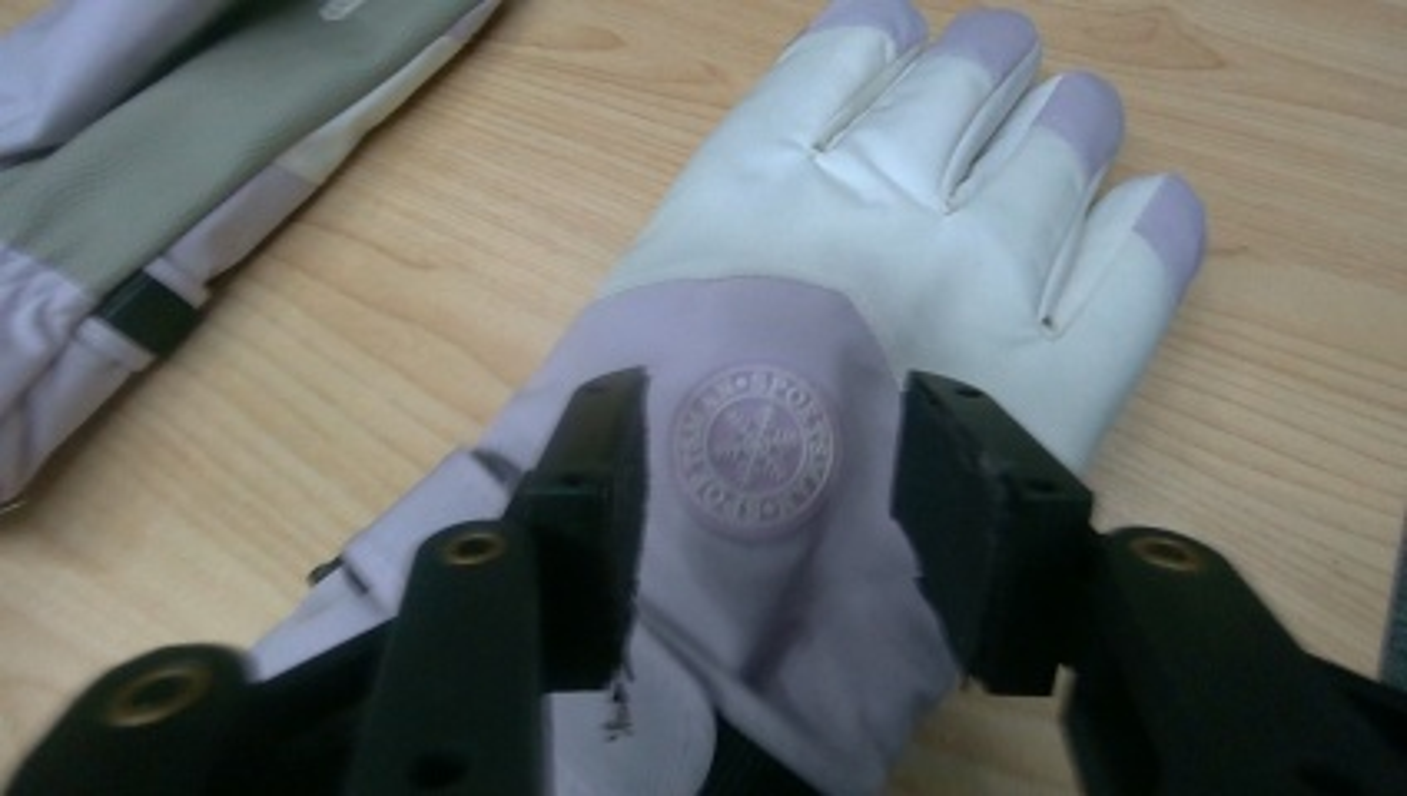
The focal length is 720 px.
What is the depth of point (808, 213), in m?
0.137
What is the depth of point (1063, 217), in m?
0.137
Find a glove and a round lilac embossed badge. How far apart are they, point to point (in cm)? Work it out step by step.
Glove: at (881, 240), depth ≈ 13.0 cm
Round lilac embossed badge: at (754, 422), depth ≈ 10.7 cm
Gap in the image plane ≈ 4.0 cm
Depth gap = 13.0 − 10.7 = 2.3 cm
Total distance = √(gap in the image plane² + depth gap²) = √(4.0² + 2.3²) = 4.6 cm
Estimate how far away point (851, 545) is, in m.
0.104
